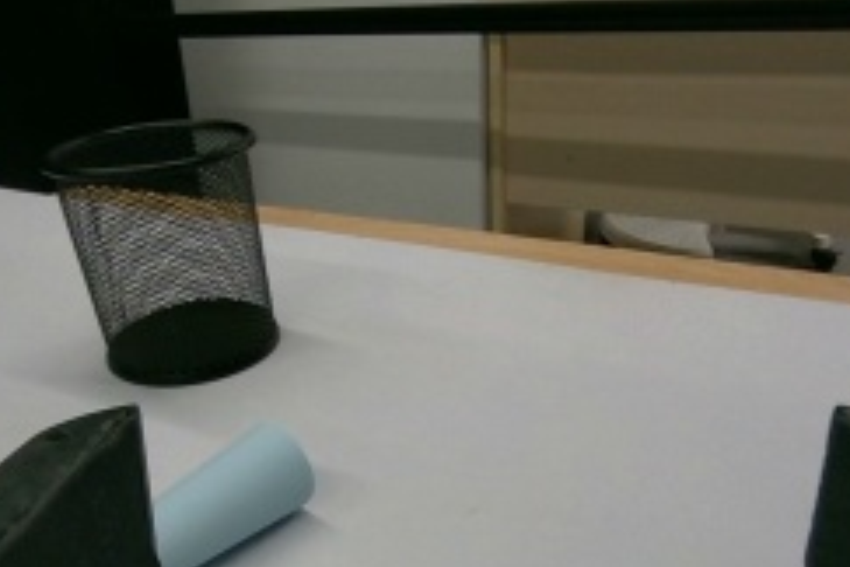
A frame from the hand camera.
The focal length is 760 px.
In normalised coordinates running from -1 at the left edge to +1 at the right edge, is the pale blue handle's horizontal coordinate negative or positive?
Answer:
negative
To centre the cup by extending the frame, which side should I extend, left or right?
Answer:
left
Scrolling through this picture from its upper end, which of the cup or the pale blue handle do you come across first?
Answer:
the cup
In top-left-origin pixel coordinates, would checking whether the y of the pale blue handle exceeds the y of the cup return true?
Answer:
yes
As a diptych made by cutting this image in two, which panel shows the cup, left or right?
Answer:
left
